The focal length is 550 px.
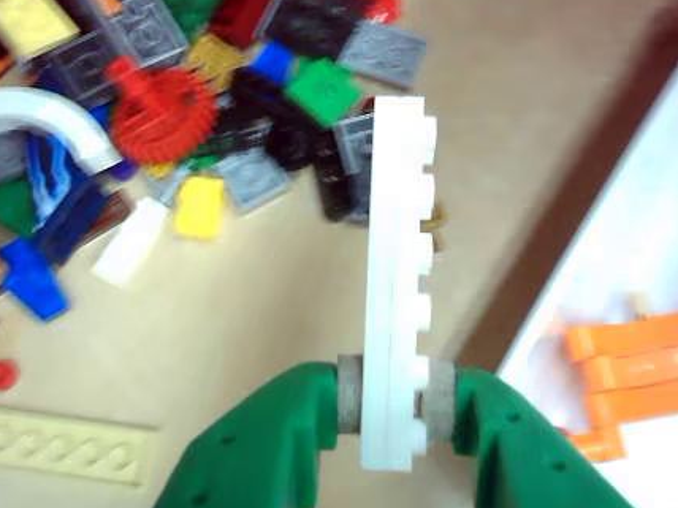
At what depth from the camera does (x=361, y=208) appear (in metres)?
0.188

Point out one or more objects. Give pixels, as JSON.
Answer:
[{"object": "long white Lego plate", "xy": [398, 249]}]

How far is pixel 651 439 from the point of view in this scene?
186mm

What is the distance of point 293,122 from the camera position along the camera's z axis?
0.620 feet

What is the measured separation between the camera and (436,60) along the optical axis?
21.3 centimetres

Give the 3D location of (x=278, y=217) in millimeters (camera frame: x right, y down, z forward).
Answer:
(-22, -13, 195)

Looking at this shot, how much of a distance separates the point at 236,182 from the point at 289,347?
60 millimetres

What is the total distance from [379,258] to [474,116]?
0.118 metres

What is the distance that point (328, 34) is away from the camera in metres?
0.195

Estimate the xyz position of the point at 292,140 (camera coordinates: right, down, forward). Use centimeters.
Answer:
(-1.6, -4.0, 19.1)

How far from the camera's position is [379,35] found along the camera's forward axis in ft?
0.668

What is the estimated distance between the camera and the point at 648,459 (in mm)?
184

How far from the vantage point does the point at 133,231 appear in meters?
0.187
